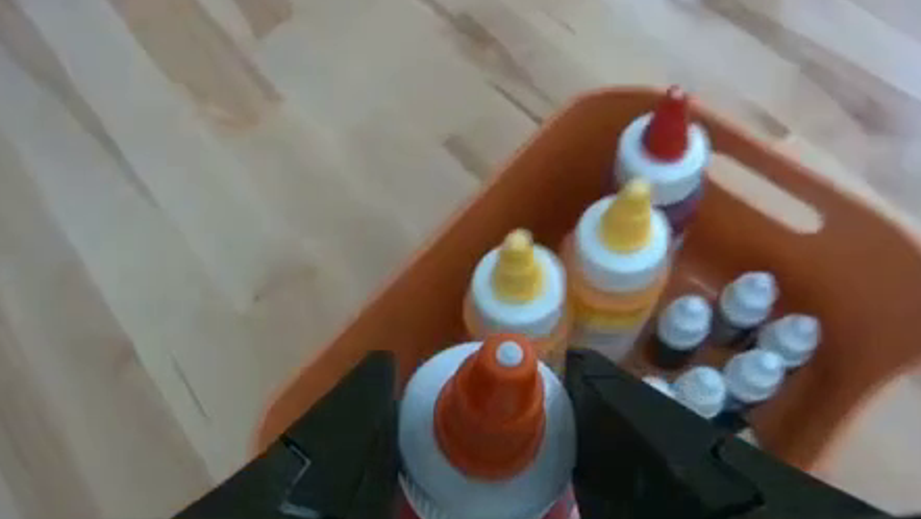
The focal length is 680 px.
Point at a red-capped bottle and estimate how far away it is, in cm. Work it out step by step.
Pixel: (665, 146)
Edges: (634, 119), (700, 189)
Span in pixels = √((700 − 634)² + (189 − 119)²) = 96 px
Real span ≈ 3.1 cm
Distance = focal length × real span / span in pixels = 680 × 3.1 / 96 = 22.0 cm
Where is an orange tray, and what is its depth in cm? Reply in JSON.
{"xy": [851, 276], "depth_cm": 23.2}
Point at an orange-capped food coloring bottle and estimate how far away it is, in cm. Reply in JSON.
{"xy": [484, 447], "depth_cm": 9.1}
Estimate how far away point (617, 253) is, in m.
0.20
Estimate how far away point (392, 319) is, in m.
0.24
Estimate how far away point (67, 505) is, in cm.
28.4
